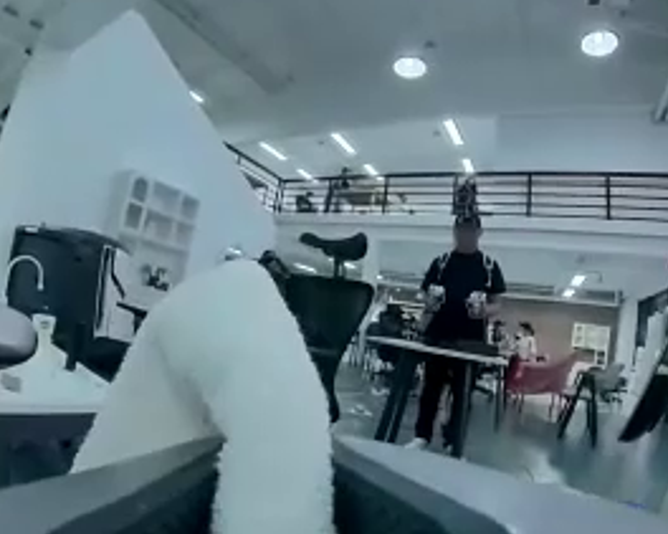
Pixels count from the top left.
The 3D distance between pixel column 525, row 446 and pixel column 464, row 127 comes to 5.8m.
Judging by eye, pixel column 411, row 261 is 7.2m from the camera.
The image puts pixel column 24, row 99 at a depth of 2.1m.
